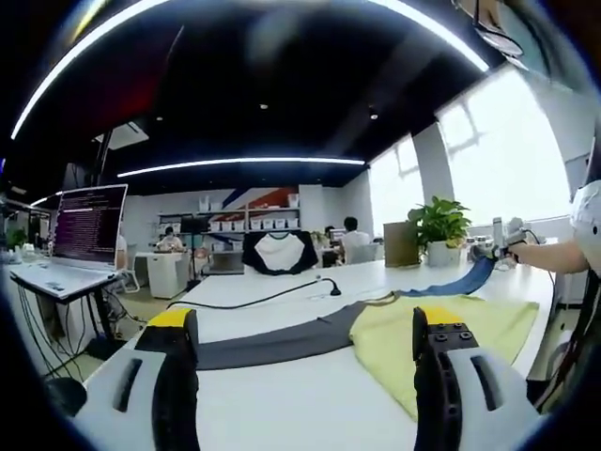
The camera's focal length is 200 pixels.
- Which would the camera see as farther away: the spot at pixel <422, 222> or the spot at pixel <440, 158>?
- The spot at pixel <440, 158>.
- depth from camera for the spot at pixel <366, 207>
In feet, please.
- About 15.7 ft.
- How far is the spot at pixel <289, 225> from the spot at pixel <366, 207> (feet)?
- About 6.9 ft.
- I want to know how far the spot at pixel <289, 225> is from the camera. In feet, please.
- About 17.6 ft.
- What's farther from the viewpoint: the spot at pixel <338, 174> or the spot at pixel <411, 141>?
- The spot at pixel <338, 174>.
- distance from camera to the spot at pixel <387, 220> (feet)?
- About 13.1 ft.
- how far between the spot at pixel <440, 158> and the spot at pixel <338, 174>
In feet, please.
- About 10.3 ft.
- Give the 3D distance separating the spot at pixel <387, 220> and the spot at pixel <411, 141>. In feet, please.
- About 5.7 ft.
